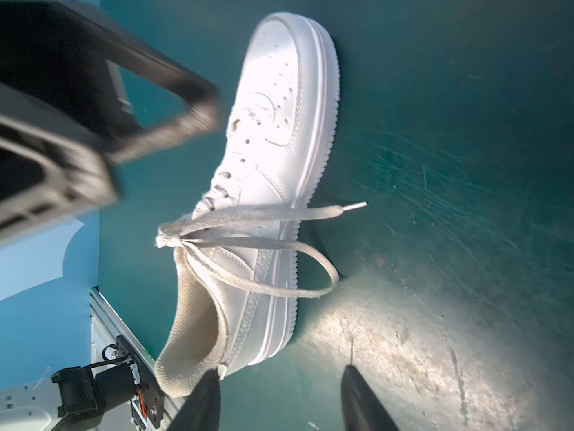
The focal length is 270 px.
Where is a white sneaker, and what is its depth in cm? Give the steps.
Pixel: (233, 242)
Opposite edges: (180, 395), (338, 68)
Span in pixels = sqrt((338 - 180)^2 + (395 - 68)^2) = 363 px
Physical span: about 25.8 cm
Depth = focal length * physical span / span in pixels = 270 * 25.8 / 363 = 19.2 cm
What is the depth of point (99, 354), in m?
0.711
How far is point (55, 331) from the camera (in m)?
0.699
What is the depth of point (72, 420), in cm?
42.5
